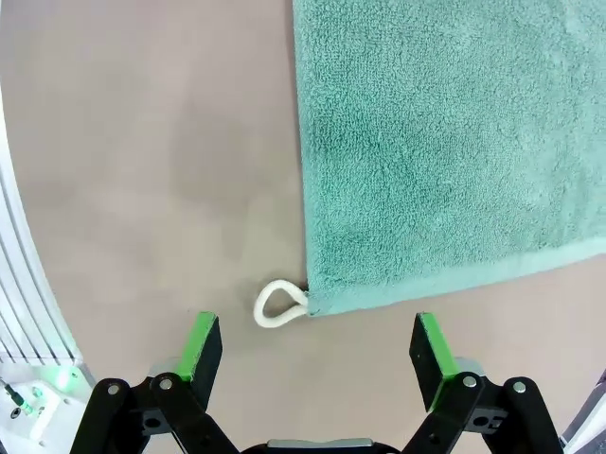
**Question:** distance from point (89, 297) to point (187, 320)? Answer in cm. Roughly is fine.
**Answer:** 6 centimetres

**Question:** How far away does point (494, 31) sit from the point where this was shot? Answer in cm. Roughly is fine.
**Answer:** 14 centimetres

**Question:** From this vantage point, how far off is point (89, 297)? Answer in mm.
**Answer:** 166 millimetres

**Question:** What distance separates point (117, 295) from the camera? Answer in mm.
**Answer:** 168 millimetres

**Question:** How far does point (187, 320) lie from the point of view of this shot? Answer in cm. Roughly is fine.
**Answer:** 18 centimetres

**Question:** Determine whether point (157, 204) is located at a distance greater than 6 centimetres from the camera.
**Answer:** yes

